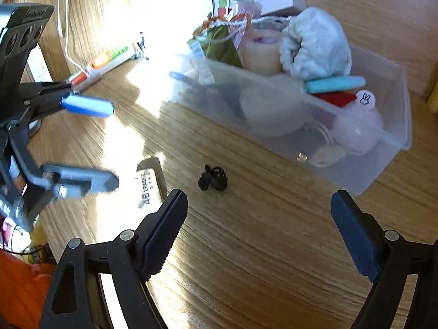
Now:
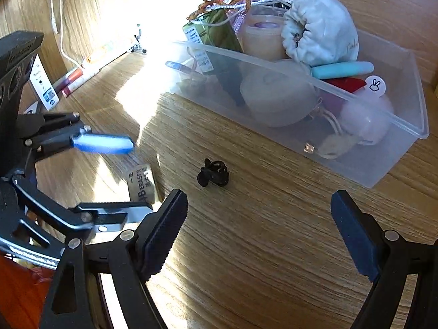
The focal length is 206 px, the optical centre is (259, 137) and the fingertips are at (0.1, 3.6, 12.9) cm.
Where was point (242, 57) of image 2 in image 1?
[241, 72]
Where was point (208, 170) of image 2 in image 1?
[208, 175]
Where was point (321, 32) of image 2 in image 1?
[315, 50]
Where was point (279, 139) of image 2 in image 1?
[274, 149]
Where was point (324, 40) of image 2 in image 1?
[318, 57]
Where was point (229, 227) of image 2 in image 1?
[227, 228]
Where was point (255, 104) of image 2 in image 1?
[252, 115]
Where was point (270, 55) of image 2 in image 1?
[268, 69]
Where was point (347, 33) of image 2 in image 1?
[340, 50]
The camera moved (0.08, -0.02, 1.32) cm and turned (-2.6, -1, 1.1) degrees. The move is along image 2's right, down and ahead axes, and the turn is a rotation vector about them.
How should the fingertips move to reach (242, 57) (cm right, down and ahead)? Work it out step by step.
In image 1: (241, 72)
Lens distortion: small
With the camera's turn undone = (241, 72) rotated by (2.6, 1, -1.1) degrees = (243, 62)
Parallax in y = 62 − 57 = 5 px, too small to triangulate
Estimated depth ≈ 13.0 cm
Right of the camera ≈ -1.2 cm
Down from the camera ≈ -5.4 cm
From the fingertips = (right, down, depth) − fingertips = (-1.2, -5.4, 13.0) − (0.1, 3.6, 12.9) = (-1.3, -9.0, 0.1) cm
Between the fingers? no
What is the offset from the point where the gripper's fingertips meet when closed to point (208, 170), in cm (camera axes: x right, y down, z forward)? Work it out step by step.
In image 1: (208, 175)
Lens distortion: small
With the camera's turn undone = (208, 175) rotated by (2.6, 1, -1.1) degrees = (213, 166)
Parallax in x = 213 − 208 = 5 px, too small to triangulate
Estimated depth ≈ 14.3 cm
Right of the camera = (x − centre x) × depth ÷ focal length = (208 − 259) × 14.3 ÷ 206 = -3.5 cm
Down from the camera = (y − centre y) × depth ÷ focal length = (170 − 137) × 14.3 ÷ 206 = 2.3 cm
From the fingertips = (right, down, depth) − fingertips = (-3.5, 2.3, 14.3) − (0.1, 3.6, 12.9) = (-3.6, -1.3, 1.4) cm
Between the fingers? no
